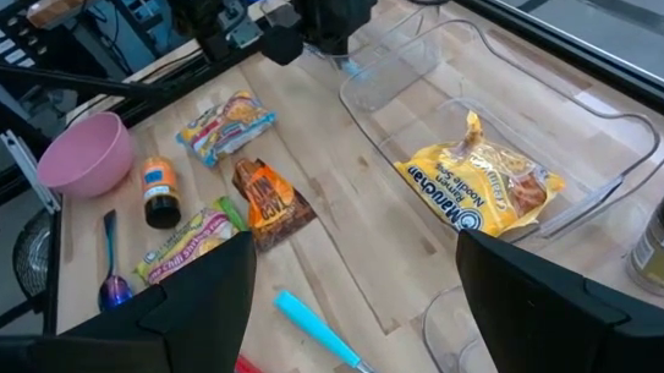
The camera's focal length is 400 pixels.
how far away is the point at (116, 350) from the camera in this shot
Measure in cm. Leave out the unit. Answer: 4.8
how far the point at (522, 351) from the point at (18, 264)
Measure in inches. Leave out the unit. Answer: 56.7
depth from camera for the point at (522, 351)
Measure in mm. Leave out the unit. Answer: 85
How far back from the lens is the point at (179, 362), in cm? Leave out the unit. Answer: 6.4
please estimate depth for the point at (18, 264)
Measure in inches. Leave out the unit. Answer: 45.1
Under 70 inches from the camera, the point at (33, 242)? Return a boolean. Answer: true
